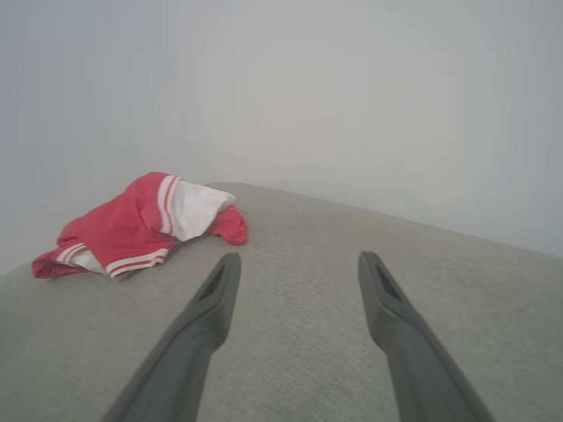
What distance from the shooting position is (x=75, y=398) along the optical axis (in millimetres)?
223

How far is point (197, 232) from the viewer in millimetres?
383

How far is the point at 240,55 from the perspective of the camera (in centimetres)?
64.9

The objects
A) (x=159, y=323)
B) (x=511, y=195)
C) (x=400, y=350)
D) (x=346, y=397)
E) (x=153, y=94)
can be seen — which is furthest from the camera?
(x=153, y=94)

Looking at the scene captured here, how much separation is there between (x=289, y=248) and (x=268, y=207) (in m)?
0.122

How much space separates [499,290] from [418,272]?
0.073 metres

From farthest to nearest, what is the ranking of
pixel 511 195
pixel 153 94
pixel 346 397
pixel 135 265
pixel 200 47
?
pixel 153 94
pixel 200 47
pixel 511 195
pixel 135 265
pixel 346 397

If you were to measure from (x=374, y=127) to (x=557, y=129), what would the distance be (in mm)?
261

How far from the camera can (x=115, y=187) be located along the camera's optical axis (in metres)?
0.944

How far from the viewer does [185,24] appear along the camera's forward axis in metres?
0.722

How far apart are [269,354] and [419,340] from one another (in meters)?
0.182

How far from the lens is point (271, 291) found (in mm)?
289

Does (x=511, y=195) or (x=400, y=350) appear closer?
(x=400, y=350)

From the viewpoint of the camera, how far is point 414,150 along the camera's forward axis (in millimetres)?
496

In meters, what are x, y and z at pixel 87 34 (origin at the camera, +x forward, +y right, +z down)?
(0.786, -0.534, -0.484)

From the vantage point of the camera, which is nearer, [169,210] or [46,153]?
[169,210]

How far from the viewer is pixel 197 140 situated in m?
0.894

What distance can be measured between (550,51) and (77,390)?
2.020 feet

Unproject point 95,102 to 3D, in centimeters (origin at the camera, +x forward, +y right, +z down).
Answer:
(84.5, -54.0, -31.7)

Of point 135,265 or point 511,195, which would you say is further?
point 511,195

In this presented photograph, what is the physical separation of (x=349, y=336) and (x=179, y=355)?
0.196 metres

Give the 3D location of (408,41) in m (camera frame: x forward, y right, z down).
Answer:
(0.430, 0.194, -0.260)

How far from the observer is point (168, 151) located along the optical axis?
1.026 m
